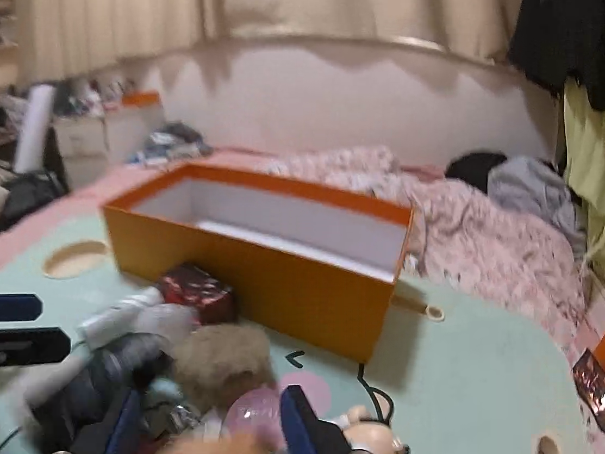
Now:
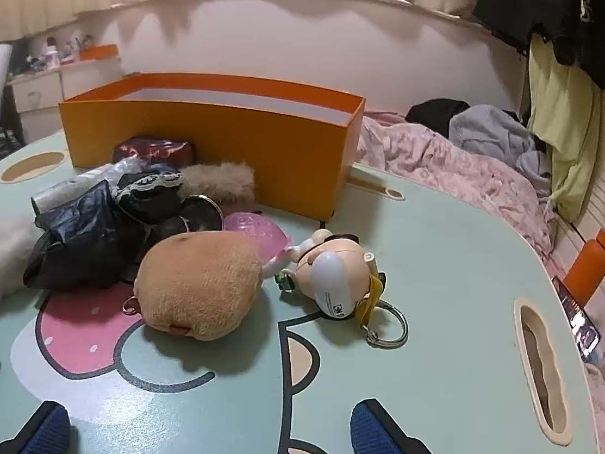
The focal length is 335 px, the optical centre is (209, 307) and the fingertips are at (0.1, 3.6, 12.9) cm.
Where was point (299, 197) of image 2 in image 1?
[340, 342]
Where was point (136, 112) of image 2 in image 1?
[180, 236]
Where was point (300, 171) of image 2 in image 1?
[342, 321]
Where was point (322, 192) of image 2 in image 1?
[362, 341]
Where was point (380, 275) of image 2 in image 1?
[405, 453]
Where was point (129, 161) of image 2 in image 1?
[170, 308]
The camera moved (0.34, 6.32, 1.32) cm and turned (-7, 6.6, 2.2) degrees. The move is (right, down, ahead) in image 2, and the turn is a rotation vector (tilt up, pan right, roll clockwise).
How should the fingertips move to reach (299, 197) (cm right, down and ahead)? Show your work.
In image 1: (340, 342)
Lens distortion: too large to triangulate
Depth by eye ≈ 19.8 cm
Right of the camera ≈ 5.7 cm
Down from the camera ≈ -7.0 cm
Offset = (right, down, depth) - fingertips = (5.7, -7.0, 19.8) - (0.1, 3.6, 12.9) = (5.6, -10.6, 6.9) cm
Between the fingers? no
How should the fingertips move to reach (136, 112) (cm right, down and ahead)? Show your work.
In image 1: (180, 236)
Lens distortion: too large to triangulate
Depth by eye ≈ 20.6 cm
Right of the camera ≈ -5.3 cm
Down from the camera ≈ -13.9 cm
Offset = (right, down, depth) - fingertips = (-5.3, -13.9, 20.6) - (0.1, 3.6, 12.9) = (-5.4, -17.5, 7.7) cm
Between the fingers? no
